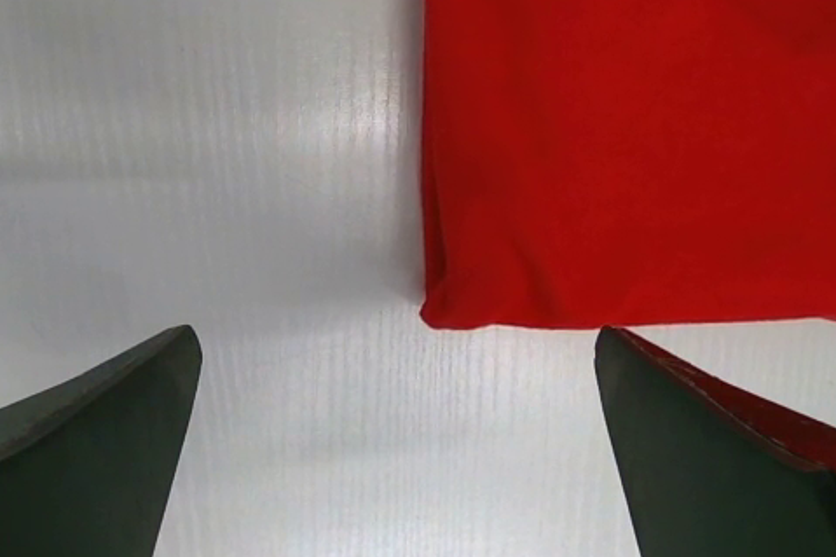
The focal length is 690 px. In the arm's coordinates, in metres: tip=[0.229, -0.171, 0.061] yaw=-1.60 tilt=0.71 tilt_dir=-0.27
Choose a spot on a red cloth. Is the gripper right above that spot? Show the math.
Red cloth: at (690, 34)
Where the gripper would land: (351, 280)
Offset right in the image: about 0.095 m
Offset up in the image: about 0.070 m
Image right, in the arm's axes = (cos(yaw), sin(yaw)) = (cos(-1.60), sin(-1.60)) = (-0.029, -1.000)
Image up, in the arm's axes = (-sin(yaw), cos(yaw)) = (1.000, -0.029)
Move = offset right * image right + offset up * image up = 0.095 * (-0.029, -1.000) + 0.070 * (1.000, -0.029) = (0.067, -0.097) m
Target = tip + move = (0.229, -0.171) + (0.067, -0.097) = (0.296, -0.268) m
Length of the move = sqrt(0.067^2 + (-0.097)^2) = 0.118 m
Lined up (within 0.02 m)? 0.118 >= 0.02, so no
